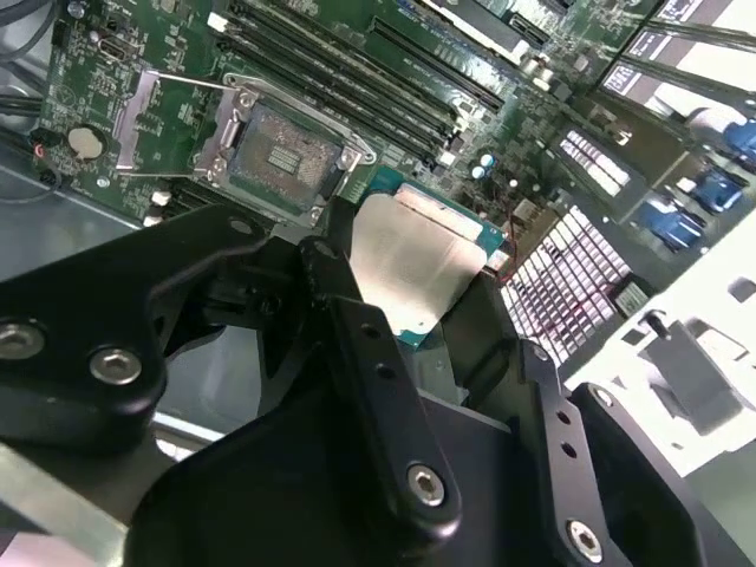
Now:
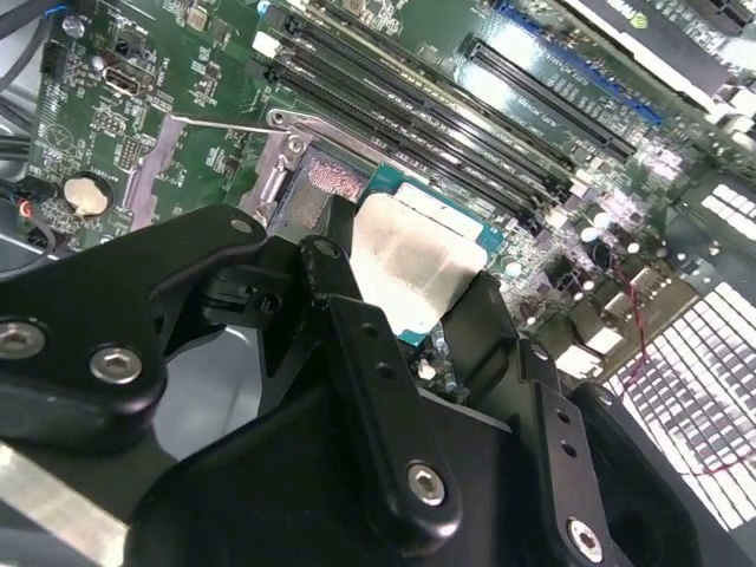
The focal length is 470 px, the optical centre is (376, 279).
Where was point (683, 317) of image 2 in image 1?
[548, 235]
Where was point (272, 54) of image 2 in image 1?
[222, 29]
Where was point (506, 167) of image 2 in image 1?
[409, 118]
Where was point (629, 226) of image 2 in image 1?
[512, 167]
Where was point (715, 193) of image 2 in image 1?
[568, 137]
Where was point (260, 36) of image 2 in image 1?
[212, 15]
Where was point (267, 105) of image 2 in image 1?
[223, 70]
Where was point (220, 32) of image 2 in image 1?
[185, 14]
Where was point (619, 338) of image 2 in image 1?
[507, 257]
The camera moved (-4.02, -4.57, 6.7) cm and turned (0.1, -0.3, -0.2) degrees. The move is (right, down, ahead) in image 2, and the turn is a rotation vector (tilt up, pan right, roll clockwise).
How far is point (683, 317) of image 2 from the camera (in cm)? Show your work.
In image 1: (548, 235)
Lens distortion: small
With the camera's turn undone = (548, 235) rotated by (-0.1, 0.3, 0.2) degrees = (551, 236)
Parallax in x = 551 - 683 = -132 px
Pixels from centre = 551 - 376 = 175 px
Depth = (focal length * move right - pixels from centre * move ahead) / parallax = (470 * (-4.02) - 175 * 6.7) / (-132) = (-1889.4 - 1172.5) / (-132) = -3061.9 / (-132) = 23.2 cm
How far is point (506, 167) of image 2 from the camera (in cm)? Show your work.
In image 1: (409, 118)
Lens distortion: small
With the camera's turn undone = (409, 118) rotated by (-0.1, 0.3, 0.2) degrees = (412, 119)
Parallax in x = 412 - 506 = -94 px
Pixels from centre = 412 - 376 = 36 px
Depth = (focal length * move right - pixels from centre * move ahead) / parallax = (470 * (-4.02) - 36 * 6.7) / (-94) = (-1889.4 - 241.2) / (-94) = -2130.6 / (-94) = 22.7 cm
